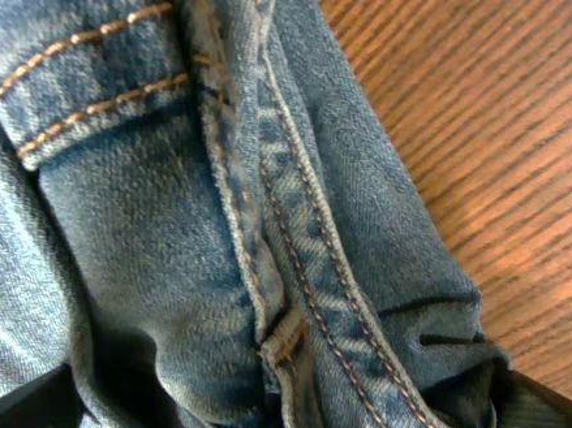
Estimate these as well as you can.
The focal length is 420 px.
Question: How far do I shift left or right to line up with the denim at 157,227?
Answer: 24 mm left

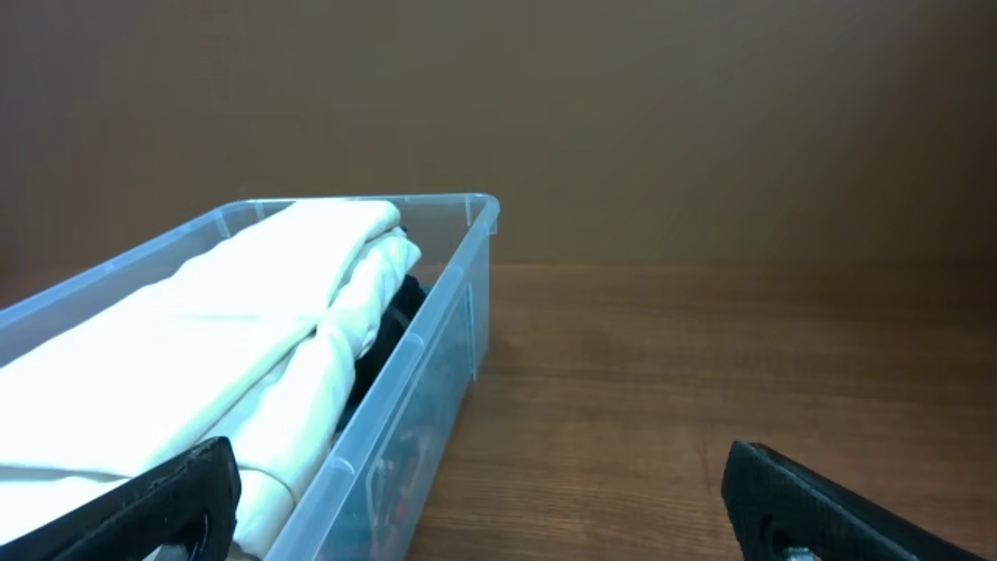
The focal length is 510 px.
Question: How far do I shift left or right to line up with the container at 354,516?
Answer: 50 mm left

